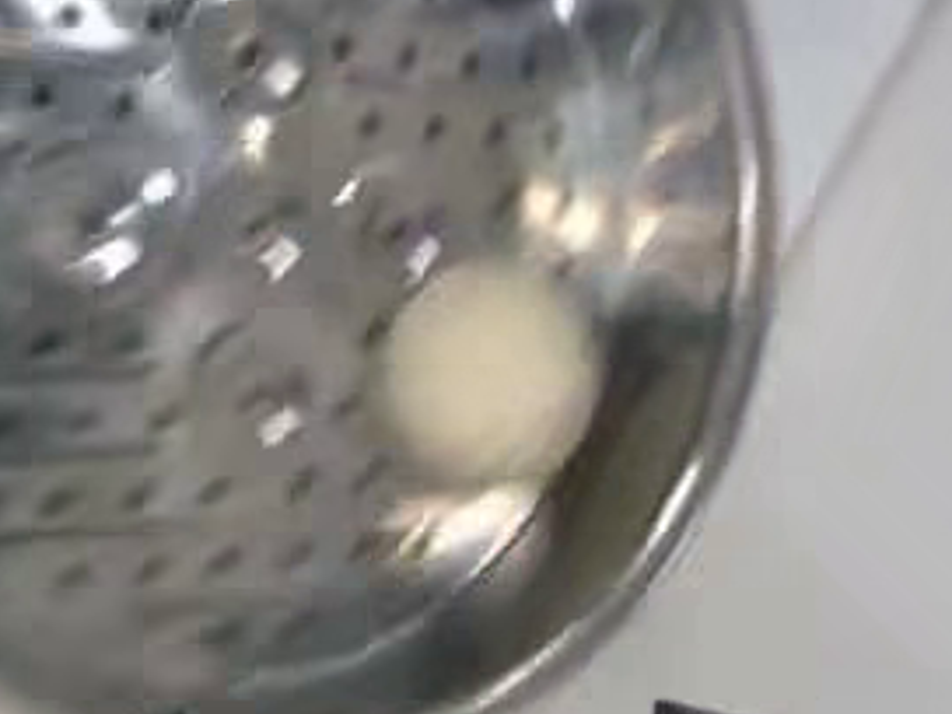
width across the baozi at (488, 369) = 0.068 meters.
